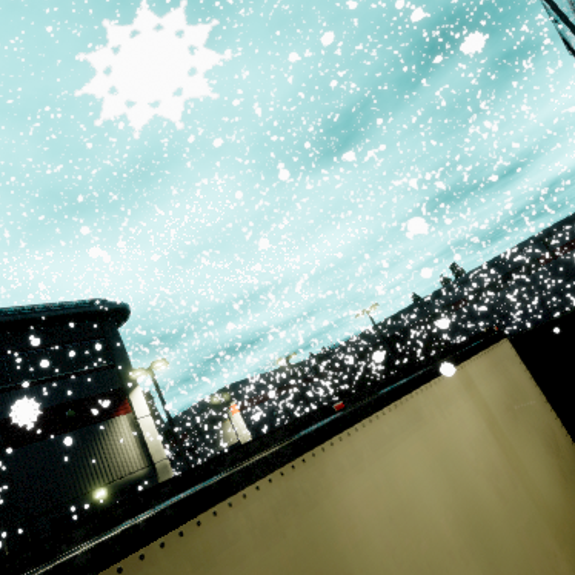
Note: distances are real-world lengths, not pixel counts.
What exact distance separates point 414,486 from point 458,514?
575mm

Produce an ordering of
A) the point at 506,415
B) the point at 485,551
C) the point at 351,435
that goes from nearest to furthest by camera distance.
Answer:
the point at 351,435, the point at 485,551, the point at 506,415

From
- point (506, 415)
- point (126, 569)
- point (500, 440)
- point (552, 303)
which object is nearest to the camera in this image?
point (126, 569)

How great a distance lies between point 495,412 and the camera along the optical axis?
5.93 meters

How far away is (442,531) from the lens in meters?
3.99

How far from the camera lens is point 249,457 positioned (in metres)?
3.01

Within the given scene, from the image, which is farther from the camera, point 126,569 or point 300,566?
point 300,566

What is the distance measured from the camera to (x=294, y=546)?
287 centimetres

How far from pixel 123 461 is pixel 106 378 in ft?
14.9

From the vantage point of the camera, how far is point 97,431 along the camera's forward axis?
24.5 m

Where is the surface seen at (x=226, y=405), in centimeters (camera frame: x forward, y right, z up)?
(5975, -773, -1430)

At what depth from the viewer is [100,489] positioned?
23.2 meters

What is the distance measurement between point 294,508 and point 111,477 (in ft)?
79.0

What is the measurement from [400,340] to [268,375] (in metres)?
17.4

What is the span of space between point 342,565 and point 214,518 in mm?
976

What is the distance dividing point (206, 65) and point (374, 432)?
390 cm

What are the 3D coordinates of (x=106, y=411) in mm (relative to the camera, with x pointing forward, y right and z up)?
(25422, -9749, -6597)

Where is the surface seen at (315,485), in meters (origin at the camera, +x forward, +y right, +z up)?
(3.24, 0.16, -1.27)

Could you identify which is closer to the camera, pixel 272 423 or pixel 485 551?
pixel 485 551

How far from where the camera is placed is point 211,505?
258 cm

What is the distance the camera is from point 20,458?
21173 mm

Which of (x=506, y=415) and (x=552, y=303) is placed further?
(x=552, y=303)

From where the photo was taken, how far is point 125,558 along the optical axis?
214 centimetres
